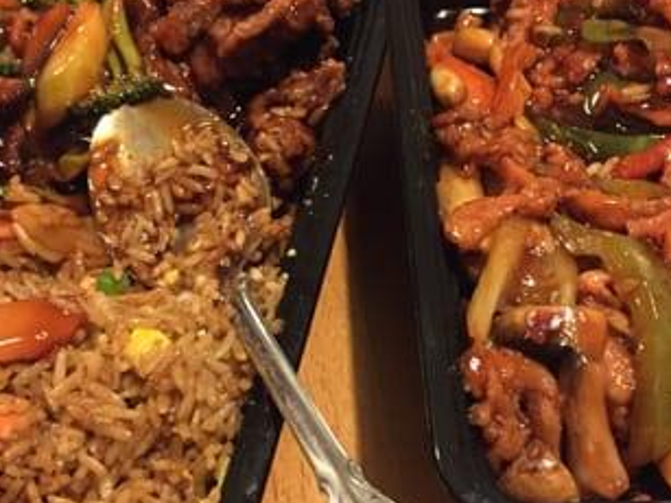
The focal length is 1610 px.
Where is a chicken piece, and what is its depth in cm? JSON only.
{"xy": [510, 401], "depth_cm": 42.5}
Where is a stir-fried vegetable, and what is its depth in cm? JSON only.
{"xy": [650, 335], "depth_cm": 43.4}
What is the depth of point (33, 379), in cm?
43.2
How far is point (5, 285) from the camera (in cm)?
46.0
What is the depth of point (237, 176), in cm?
49.1
